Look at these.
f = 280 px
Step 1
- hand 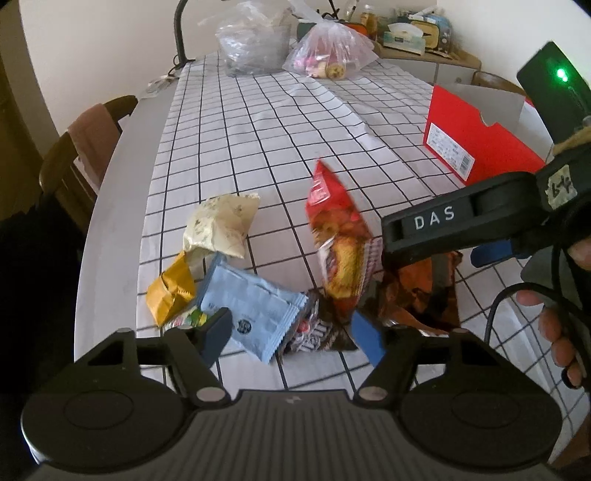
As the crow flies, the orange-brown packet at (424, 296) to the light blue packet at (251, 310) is 0.130 m.
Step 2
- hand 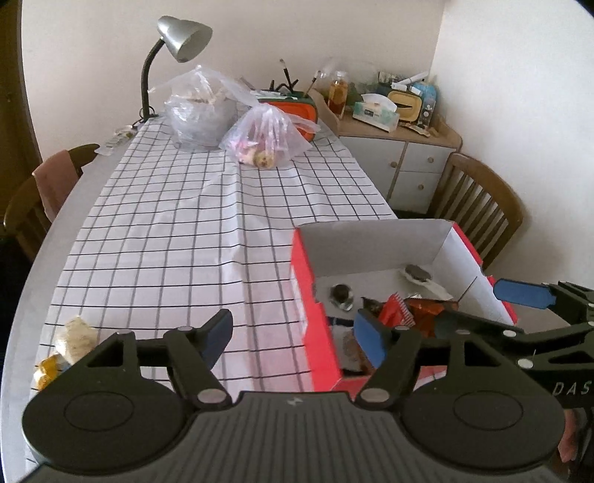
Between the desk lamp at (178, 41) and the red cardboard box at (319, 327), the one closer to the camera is the red cardboard box.
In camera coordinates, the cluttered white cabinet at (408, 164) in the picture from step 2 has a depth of 1.006 m.
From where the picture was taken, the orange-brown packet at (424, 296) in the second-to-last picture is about 0.182 m away.
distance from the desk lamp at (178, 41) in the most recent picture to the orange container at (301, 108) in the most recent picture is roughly 0.405 m
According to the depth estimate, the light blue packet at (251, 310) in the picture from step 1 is 0.207 m from the camera.
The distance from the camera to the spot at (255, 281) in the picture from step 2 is 0.428 m.
